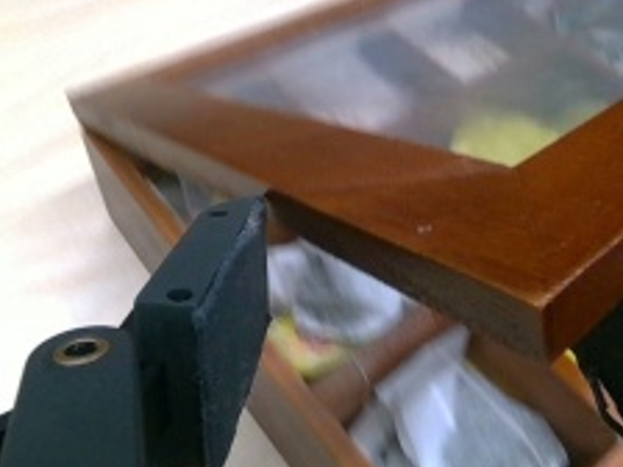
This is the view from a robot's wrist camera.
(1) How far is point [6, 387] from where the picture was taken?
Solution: 0.210 m or so.
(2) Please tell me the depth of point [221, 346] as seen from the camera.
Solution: Its depth is about 0.078 m.
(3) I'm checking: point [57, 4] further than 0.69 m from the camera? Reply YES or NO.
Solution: NO.
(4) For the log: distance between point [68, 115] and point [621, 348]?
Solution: Straight line: 0.275 m.
